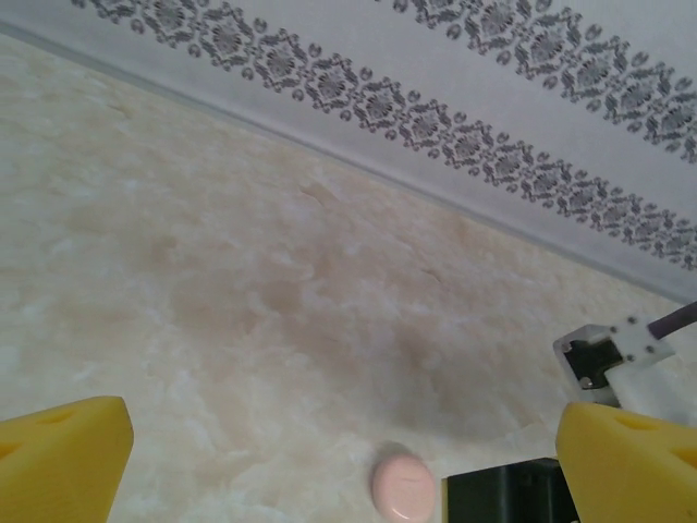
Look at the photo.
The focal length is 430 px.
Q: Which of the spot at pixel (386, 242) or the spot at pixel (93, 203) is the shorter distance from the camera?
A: spot at pixel (93, 203)
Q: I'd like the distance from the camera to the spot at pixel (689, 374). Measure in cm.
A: 55.8
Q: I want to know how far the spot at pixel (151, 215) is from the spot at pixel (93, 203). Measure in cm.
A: 4.7
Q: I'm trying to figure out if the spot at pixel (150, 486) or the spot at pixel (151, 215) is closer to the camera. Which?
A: spot at pixel (150, 486)
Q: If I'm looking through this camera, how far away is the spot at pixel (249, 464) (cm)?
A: 29.8
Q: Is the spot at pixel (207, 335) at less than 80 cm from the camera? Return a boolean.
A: True
